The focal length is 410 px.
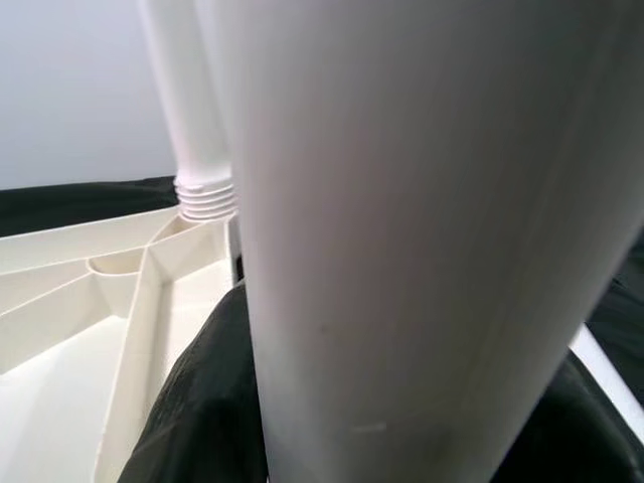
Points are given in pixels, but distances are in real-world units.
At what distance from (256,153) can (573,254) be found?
41 millimetres

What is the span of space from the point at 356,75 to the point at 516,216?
0.077 feet

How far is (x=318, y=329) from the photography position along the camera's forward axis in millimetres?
55

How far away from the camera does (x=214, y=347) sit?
2.48 inches

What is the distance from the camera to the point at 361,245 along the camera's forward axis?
4.9 cm

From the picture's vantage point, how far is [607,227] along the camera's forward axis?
0.162ft

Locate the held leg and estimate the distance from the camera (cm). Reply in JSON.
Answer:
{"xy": [404, 221], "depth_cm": 4.6}

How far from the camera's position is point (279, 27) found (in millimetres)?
43

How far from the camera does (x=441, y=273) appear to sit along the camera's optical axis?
4.8cm

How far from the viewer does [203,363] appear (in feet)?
0.199

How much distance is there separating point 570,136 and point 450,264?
18 millimetres

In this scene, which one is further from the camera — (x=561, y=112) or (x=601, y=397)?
(x=601, y=397)

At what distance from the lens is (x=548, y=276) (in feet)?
0.164

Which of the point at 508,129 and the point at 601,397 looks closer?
the point at 508,129

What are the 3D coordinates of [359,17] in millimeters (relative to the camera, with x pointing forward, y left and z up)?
(40, -4, 22)

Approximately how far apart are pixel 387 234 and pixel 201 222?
0.249 meters

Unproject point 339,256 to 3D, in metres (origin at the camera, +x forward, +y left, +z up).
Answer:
(0.050, -0.002, -0.002)
